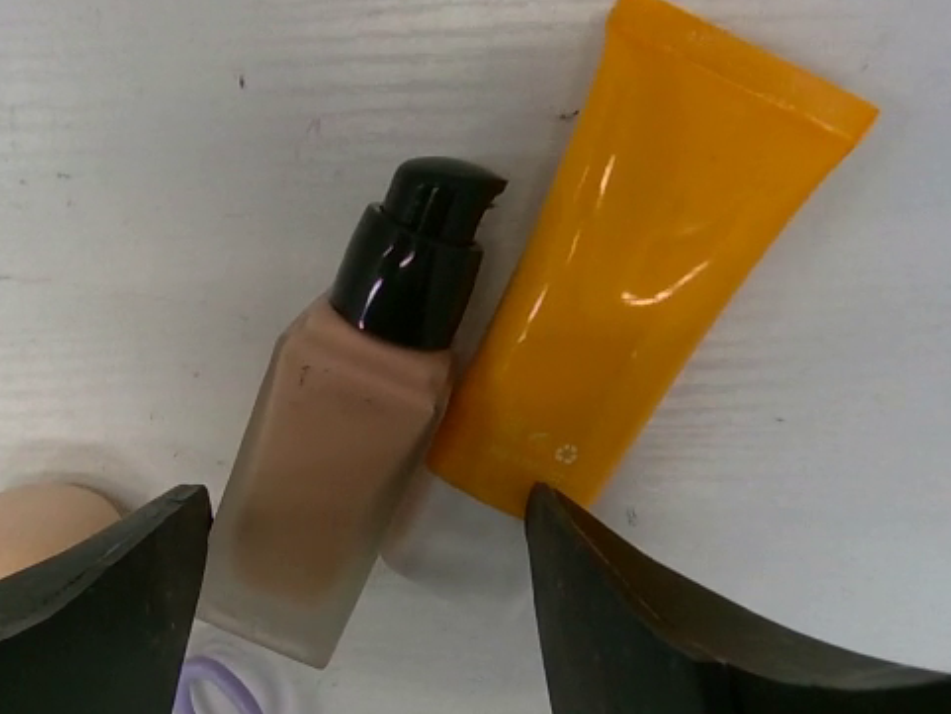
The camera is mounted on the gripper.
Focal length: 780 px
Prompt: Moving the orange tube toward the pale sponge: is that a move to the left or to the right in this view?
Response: Left.

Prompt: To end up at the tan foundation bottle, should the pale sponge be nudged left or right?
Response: Right.

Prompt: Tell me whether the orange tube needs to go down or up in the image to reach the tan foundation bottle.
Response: Down.

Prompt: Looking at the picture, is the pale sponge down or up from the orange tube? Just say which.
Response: Down.

